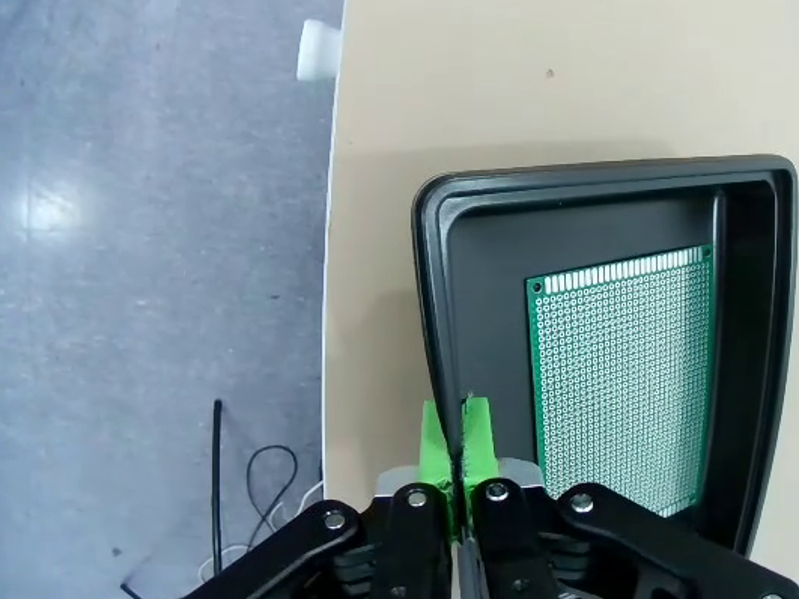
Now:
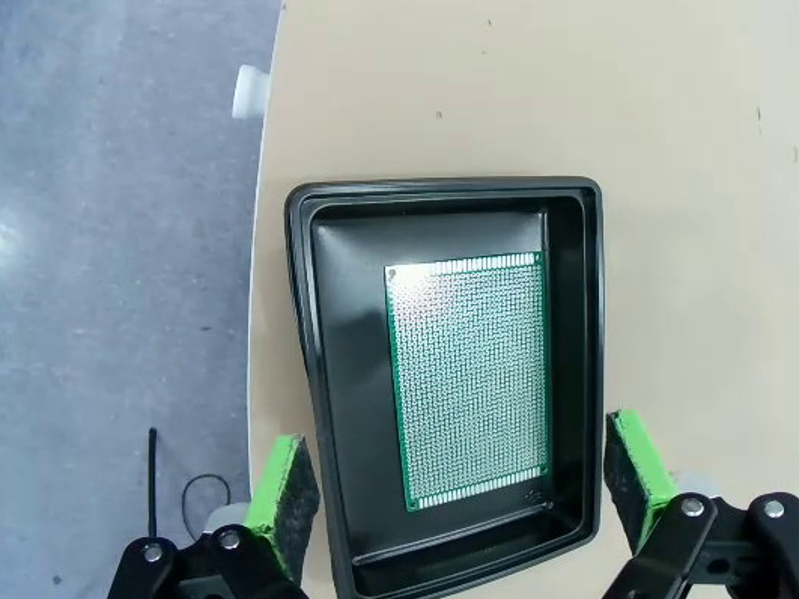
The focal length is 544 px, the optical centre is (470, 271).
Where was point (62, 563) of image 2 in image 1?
[122, 535]
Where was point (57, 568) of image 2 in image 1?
[117, 539]
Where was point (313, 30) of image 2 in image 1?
out of view
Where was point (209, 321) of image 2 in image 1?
[278, 289]
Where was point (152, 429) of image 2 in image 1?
[217, 400]
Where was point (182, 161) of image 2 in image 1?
[246, 127]
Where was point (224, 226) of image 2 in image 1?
[292, 192]
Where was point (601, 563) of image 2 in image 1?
hidden
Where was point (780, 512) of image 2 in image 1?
on the gripper
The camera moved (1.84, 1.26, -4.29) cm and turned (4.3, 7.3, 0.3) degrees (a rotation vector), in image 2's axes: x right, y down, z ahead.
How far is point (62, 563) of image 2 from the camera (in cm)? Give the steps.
Match in image 1: (122, 535)
Lens distortion: too large to triangulate
Depth ≈ 86.2 cm
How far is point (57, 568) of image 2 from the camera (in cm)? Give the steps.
Match in image 1: (117, 539)
Lens distortion: too large to triangulate
Depth ≈ 85.6 cm
